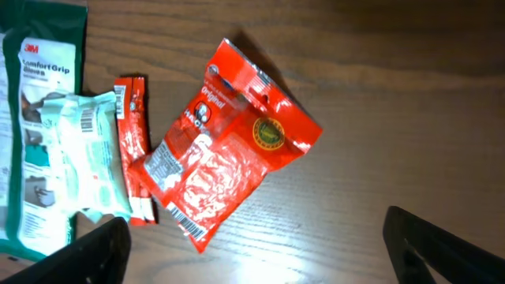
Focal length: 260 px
**Question:** Starting your eye at the red snack pouch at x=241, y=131 in the image and moving it to the packet at x=77, y=117, does your gaze move right or left?
**Answer:** Left

**Question:** A gripper sweeps horizontally across the image from the right edge to the left edge. Which does it pass first, the red snack pouch or the packet at x=77, y=117?
**Answer:** The red snack pouch

